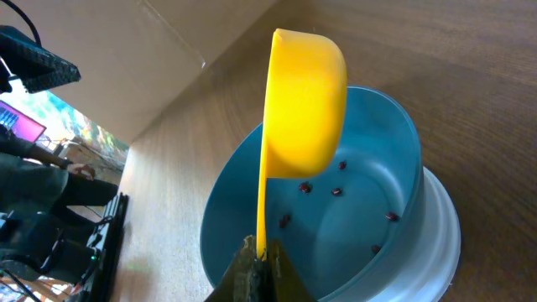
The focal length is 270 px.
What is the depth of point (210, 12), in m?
0.851
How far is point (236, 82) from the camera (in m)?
0.666
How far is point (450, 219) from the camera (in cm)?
18.4
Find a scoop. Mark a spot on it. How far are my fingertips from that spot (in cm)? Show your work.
Where the fingertips would meet: at (265, 250), depth ≈ 9.5 cm
Scoop: at (306, 80), depth ≈ 9.6 cm
Ahead = object depth - fingertip depth = 9.6 - 9.5 = 0.1 cm
Right of the fingertips ≈ 1.4 cm
Down from the fingertips ≈ -5.9 cm
Distance = √(ahead² + right² + down²) = √(0.1² + 1.4² + (-5.9)²) = 6.1 cm
